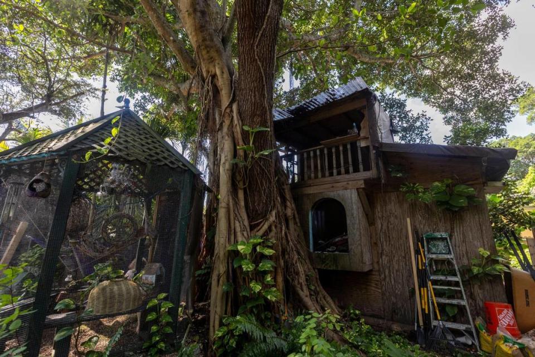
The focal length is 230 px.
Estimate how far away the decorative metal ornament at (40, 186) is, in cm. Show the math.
Edge pixels: (42, 171), (42, 198)
Physical size ≈ 27.6 cm
Apparent size = 198 - 171 = 27 px
Distance from the camera = focal length × physical size / apparent size = 230 × 27.6 / 27 = 235.1 cm
